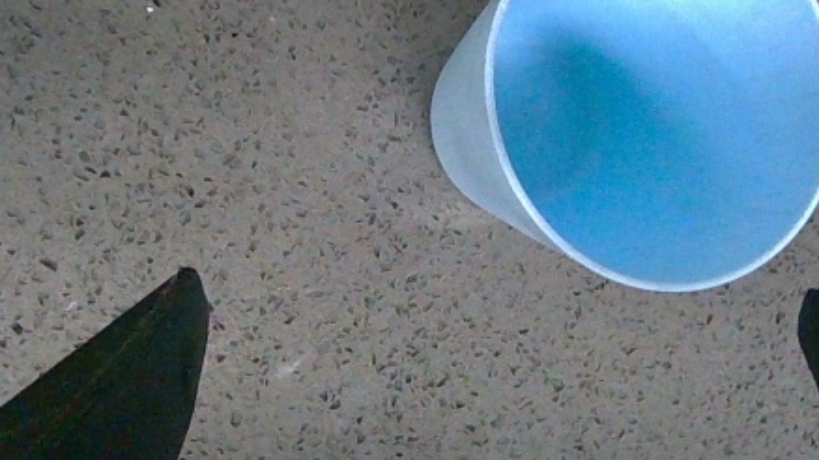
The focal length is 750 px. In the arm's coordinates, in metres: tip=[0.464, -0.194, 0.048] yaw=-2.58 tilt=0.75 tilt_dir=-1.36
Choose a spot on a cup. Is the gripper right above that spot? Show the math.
Cup: pixel (666, 150)
Spot straight below the gripper: (333, 285)
Error right in the picture ~ 0.075 m
Error up in the picture ~ 0.037 m
Picture right, in the arm's axes = (cos(yaw), sin(yaw)) = (cos(-2.58), sin(-2.58)) = (-0.846, -0.533)
Picture up, in the arm's axes = (-sin(yaw), cos(yaw)) = (0.533, -0.846)
Move = error right * picture right + error up * picture up = 0.075 * (-0.846, -0.533) + 0.037 * (0.533, -0.846) = (-0.044, -0.071) m
Goal = tip + move = (0.464, -0.194) + (-0.044, -0.071) = (0.420, -0.265) m
Distance to move = sqrt((-0.044)**2 + (-0.071)**2) = 0.084 m
Lined up (within 0.02 m)? 0.084 >= 0.02, so no
